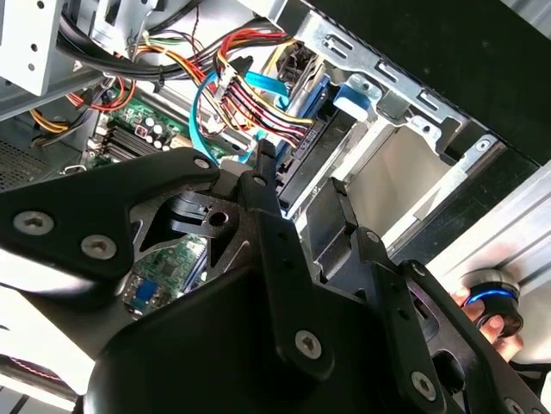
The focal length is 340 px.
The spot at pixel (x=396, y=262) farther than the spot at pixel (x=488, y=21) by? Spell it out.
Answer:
Six centimetres
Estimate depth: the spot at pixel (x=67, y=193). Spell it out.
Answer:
Seven centimetres
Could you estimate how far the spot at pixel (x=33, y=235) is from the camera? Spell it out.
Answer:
Six centimetres
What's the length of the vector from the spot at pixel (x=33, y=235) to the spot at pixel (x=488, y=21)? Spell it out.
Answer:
Sixteen centimetres
